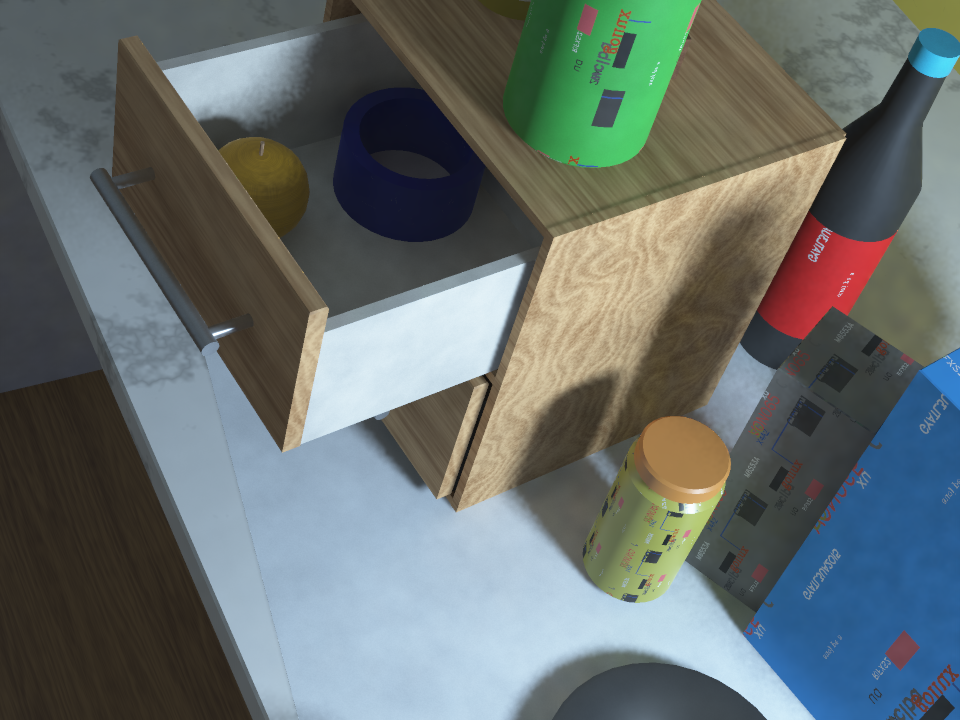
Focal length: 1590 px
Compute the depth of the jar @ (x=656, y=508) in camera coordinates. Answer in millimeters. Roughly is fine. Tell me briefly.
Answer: The camera is 990 millimetres from the jar @ (x=656, y=508).
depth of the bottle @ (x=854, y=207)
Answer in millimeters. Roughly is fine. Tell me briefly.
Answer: Estimated at 1110 millimetres.
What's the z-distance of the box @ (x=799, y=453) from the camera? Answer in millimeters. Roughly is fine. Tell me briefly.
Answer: 983 millimetres, roughly.
